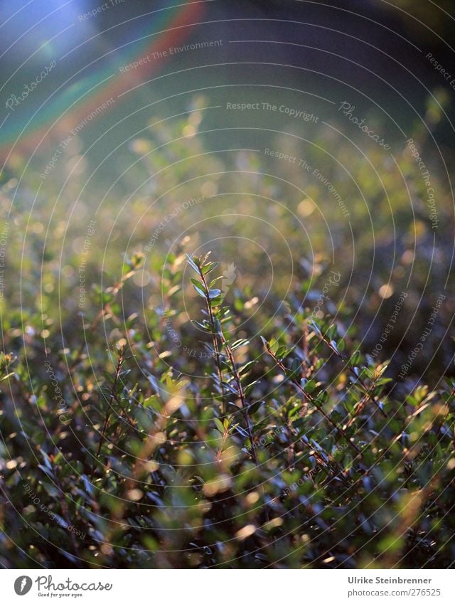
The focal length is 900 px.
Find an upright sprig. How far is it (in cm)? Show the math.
Location: (224, 346)
Endpoints: (200, 258), (255, 463)
Size in the image = sqrt((255 - 200)^2 + (463 - 258)^2) = 212 px
Physical size ≈ 14.0 cm
Depth = focal length * physical size / size in the image = 900 * 14.0 / 212 = 59.4 cm
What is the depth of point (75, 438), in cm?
66.1
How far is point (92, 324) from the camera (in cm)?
71.2
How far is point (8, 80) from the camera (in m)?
0.78
